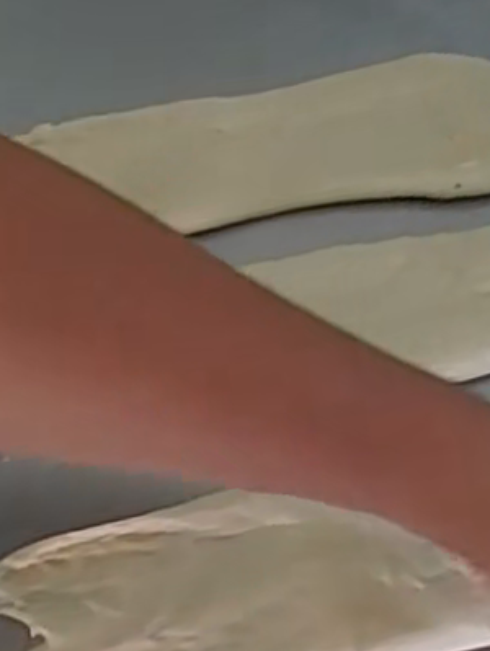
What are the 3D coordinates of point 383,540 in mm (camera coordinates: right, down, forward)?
(50, 77, 383)

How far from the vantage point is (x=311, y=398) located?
276mm

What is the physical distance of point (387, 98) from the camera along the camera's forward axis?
0.466 m

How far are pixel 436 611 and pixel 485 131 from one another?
211 millimetres

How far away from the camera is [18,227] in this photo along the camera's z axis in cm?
25.6

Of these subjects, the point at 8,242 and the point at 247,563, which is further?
the point at 247,563

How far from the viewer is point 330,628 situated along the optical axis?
37.1cm

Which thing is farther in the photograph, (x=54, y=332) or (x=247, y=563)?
(x=247, y=563)

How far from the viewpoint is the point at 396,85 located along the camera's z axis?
473 millimetres

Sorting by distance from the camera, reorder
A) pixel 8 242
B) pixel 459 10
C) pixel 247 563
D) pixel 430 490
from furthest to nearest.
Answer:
pixel 459 10 > pixel 247 563 > pixel 430 490 > pixel 8 242

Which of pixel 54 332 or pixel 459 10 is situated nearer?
pixel 54 332

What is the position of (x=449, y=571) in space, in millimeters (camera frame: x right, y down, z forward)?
(74, 88, 381)

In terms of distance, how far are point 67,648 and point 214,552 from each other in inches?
2.32

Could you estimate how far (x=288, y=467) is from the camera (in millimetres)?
289

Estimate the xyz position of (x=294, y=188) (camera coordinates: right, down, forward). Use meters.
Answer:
(0.023, -0.062, 0.460)

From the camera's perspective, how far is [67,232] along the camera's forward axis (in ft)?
0.866

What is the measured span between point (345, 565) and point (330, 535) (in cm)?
1.1

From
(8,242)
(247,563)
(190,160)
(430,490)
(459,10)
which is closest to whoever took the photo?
(8,242)

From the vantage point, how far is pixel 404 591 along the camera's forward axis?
1.236ft

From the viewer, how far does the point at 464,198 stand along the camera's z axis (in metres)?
0.462

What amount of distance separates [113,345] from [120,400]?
0.63 inches

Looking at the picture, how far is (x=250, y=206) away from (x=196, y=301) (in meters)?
0.192

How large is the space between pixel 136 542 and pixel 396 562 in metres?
0.095
